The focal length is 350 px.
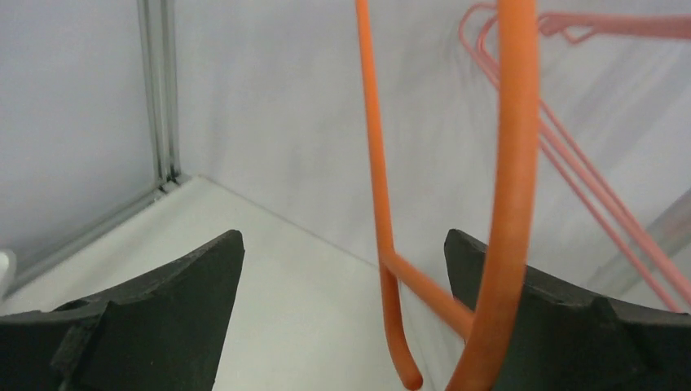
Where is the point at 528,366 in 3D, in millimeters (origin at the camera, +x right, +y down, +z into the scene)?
(42, 40, 81)

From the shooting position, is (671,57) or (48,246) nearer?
(671,57)

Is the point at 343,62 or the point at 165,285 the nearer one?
the point at 165,285

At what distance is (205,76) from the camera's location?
0.509 m

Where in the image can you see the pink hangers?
(605, 200)

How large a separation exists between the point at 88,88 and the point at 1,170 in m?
0.135

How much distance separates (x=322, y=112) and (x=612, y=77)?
0.313 m

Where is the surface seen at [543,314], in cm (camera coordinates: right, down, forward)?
(4.2, 2.6, 7.6)

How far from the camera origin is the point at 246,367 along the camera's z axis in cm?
40.3

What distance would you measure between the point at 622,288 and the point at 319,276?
1.215 ft

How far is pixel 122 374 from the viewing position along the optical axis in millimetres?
68

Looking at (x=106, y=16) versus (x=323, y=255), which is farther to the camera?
(x=323, y=255)

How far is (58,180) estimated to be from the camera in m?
0.462

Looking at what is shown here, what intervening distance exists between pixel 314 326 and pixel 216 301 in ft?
1.226

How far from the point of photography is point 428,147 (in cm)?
42.8

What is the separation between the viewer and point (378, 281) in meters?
0.546

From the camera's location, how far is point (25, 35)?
0.361 meters

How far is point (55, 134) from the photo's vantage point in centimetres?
43.3
